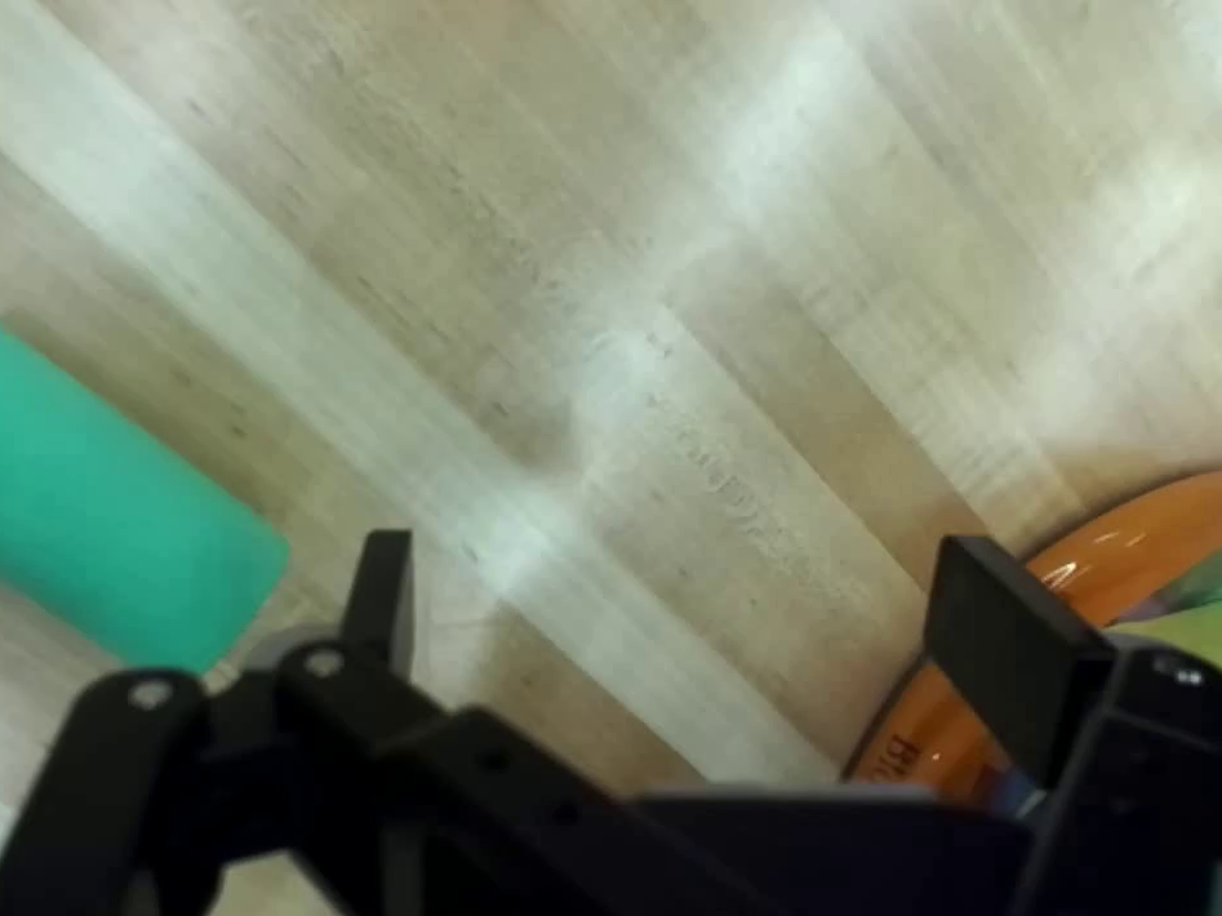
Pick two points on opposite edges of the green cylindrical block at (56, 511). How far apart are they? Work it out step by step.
Real size ≈ 3.6 cm
Edge pixels: (6, 581), (125, 418)
Apparent size = √((125 − 6)² + (581 − 418)²) = 202 px
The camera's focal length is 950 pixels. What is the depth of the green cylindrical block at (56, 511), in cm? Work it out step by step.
Distance from the camera = focal length × real size / apparent size = 950 × 3.6 / 202 = 16.9 cm
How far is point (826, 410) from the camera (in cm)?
24.7
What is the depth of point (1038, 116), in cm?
25.2
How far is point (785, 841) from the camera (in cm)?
8.8
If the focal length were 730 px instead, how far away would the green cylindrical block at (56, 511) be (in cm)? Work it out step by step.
Distance from the camera = focal length × real size / apparent size = 730 × 3.6 / 202 = 13.0 cm
